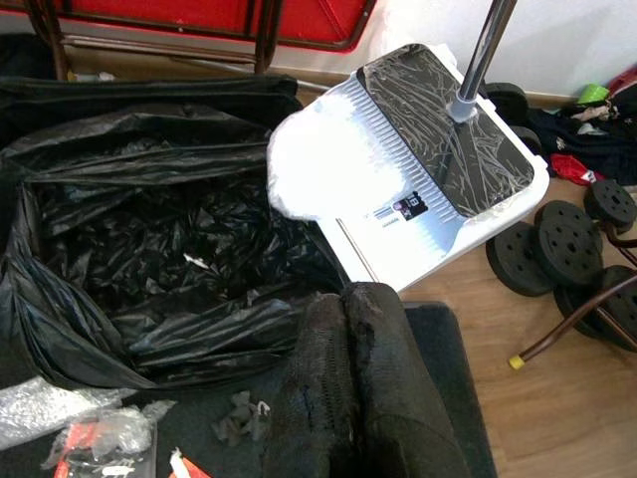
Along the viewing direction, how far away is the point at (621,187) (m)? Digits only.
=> 1.307
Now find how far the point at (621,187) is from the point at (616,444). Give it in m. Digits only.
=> 0.794
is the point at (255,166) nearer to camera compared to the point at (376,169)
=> no
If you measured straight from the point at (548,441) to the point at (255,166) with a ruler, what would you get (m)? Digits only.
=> 0.867
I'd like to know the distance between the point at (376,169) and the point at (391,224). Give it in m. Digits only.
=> 0.069
